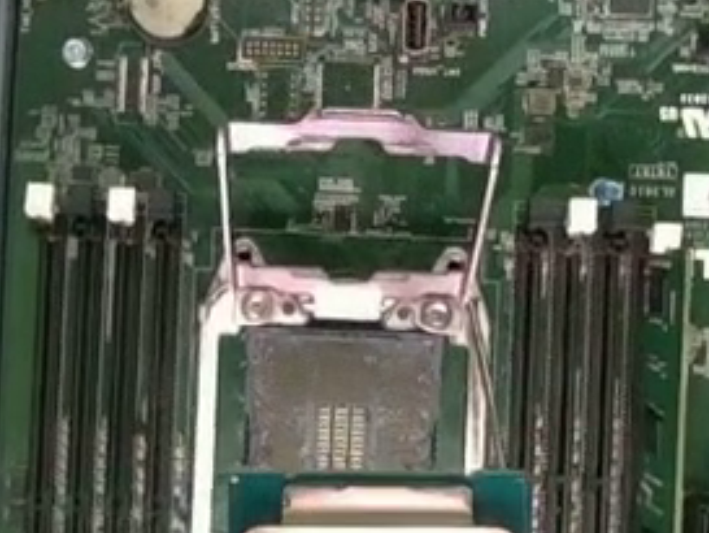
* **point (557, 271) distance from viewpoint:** 27.1 centimetres
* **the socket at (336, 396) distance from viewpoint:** 27.1 centimetres
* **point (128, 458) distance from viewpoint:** 27.2 centimetres
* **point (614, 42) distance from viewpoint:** 27.3 centimetres
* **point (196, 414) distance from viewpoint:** 27.2 centimetres
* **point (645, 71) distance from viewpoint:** 27.4 centimetres
